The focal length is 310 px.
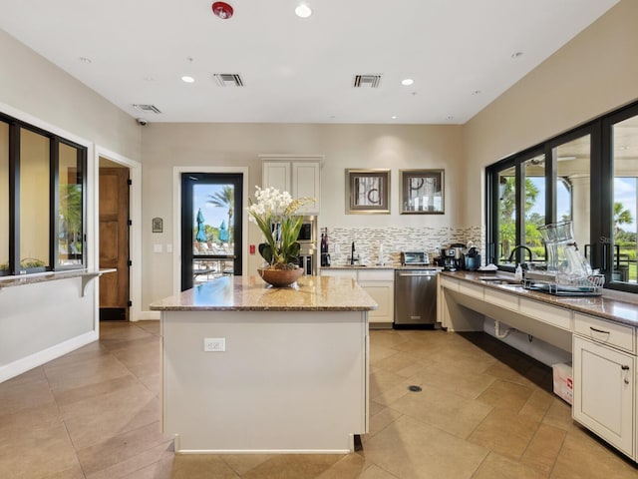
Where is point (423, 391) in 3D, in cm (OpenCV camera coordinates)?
(89, 130, 267)

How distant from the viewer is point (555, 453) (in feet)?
6.21

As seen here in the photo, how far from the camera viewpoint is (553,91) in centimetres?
309

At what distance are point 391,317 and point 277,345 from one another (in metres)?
3.02

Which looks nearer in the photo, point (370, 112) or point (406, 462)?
point (406, 462)

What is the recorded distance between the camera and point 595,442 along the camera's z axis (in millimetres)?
1993

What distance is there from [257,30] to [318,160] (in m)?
2.05

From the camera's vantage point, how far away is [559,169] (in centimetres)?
325

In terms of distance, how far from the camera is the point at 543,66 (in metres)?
3.22

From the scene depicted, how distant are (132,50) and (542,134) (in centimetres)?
428

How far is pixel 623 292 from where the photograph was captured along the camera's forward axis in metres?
2.42

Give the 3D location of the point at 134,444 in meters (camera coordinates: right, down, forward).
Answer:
(-1.17, 1.30, 1.98)

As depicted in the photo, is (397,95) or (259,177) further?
(259,177)

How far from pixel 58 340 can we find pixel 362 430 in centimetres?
358

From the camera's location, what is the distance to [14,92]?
2957 millimetres

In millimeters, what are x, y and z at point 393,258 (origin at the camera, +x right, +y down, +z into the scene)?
(1194, 313, 5023)

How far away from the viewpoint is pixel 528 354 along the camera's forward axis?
3.49 metres

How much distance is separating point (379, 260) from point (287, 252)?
9.04 ft

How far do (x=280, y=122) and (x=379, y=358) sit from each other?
3.76 meters

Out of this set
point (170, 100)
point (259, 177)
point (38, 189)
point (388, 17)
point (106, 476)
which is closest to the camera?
point (106, 476)

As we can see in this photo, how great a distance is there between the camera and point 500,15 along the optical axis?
2586mm

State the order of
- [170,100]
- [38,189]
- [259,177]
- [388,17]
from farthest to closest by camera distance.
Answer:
[259,177] > [170,100] > [38,189] > [388,17]

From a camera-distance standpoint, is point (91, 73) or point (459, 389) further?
point (91, 73)
